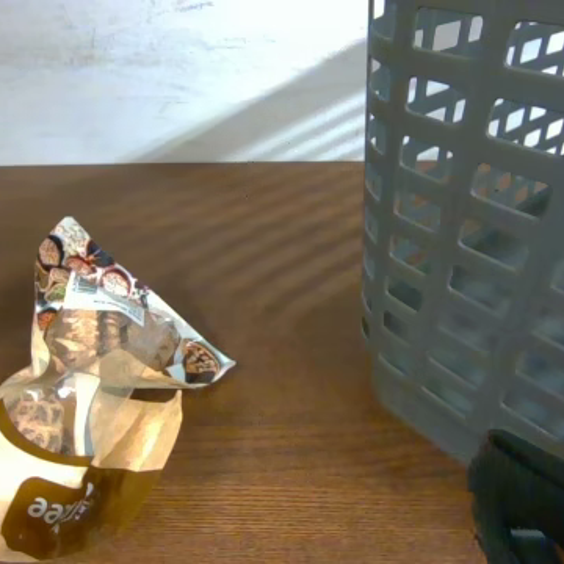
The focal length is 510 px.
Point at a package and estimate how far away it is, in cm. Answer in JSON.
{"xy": [35, 486], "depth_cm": 21.5}
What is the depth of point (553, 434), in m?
0.209
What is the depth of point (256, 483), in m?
0.271
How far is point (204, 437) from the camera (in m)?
0.296
